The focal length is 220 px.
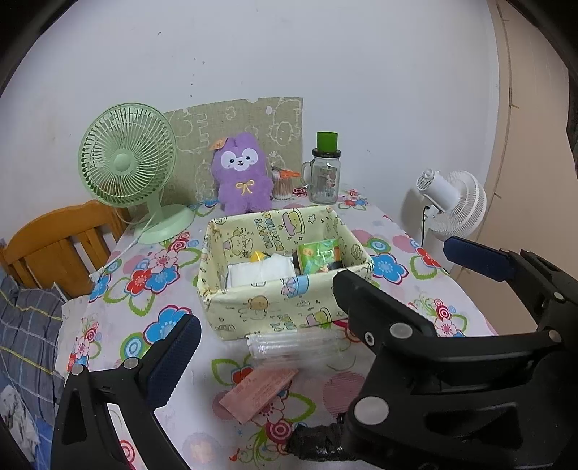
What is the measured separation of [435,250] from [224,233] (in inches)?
48.32

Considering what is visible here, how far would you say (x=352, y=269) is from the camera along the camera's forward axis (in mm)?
232

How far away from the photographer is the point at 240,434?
0.563ft

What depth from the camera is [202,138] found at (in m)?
0.510

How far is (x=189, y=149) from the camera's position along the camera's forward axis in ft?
1.695

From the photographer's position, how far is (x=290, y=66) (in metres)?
0.446

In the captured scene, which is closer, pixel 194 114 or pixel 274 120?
pixel 194 114

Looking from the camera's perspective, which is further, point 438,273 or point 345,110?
point 345,110

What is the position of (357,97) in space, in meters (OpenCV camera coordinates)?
(0.202, -0.476, 0.538)

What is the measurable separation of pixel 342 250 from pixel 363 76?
590 mm

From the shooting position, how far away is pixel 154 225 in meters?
0.472

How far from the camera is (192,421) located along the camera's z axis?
177 mm

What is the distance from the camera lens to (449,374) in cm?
4.2

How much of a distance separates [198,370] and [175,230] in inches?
13.90

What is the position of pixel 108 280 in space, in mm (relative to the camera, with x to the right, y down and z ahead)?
(-387, 57, 349)

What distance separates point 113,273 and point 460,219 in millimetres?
994

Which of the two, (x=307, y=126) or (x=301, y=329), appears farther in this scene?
(x=307, y=126)

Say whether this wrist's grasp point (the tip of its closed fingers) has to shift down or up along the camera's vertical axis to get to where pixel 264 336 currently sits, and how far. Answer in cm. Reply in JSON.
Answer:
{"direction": "down", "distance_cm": 6.5}

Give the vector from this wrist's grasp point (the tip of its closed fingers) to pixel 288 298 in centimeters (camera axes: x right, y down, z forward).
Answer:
(-0.3, 1.3, 9.6)

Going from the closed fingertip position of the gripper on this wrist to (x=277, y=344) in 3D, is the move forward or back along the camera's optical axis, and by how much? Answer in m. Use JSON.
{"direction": "forward", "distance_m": 0.115}

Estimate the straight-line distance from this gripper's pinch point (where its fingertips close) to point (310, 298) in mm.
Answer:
113

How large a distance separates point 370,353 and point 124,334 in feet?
1.184

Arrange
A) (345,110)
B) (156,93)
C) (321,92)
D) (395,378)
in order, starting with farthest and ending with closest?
1. (345,110)
2. (321,92)
3. (156,93)
4. (395,378)

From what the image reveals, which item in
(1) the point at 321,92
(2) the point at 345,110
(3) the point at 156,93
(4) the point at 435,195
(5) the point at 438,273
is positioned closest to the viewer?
(5) the point at 438,273

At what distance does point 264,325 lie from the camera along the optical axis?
25.3cm

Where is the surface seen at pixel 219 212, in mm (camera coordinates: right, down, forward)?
(-187, -106, 554)

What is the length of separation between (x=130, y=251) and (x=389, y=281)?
1.812 ft
